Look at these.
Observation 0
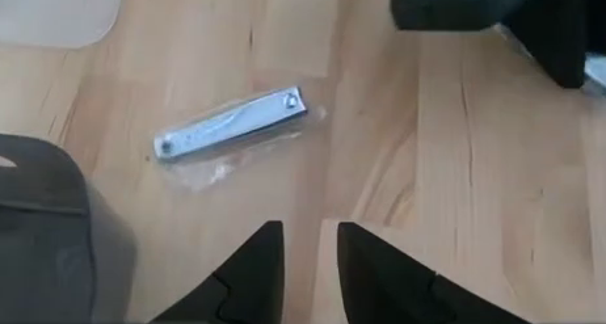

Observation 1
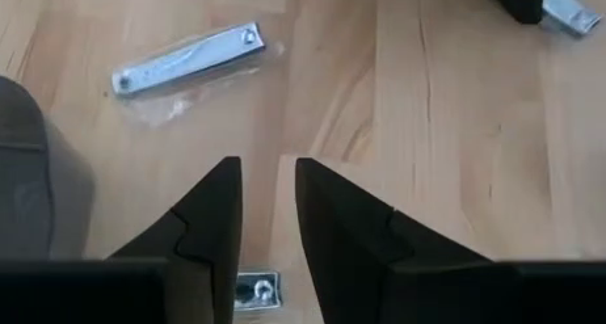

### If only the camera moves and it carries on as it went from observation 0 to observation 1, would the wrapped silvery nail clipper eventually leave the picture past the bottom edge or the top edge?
the top edge

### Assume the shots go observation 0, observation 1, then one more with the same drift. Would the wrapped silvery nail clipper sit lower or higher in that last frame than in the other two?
higher

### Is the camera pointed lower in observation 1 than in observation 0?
yes

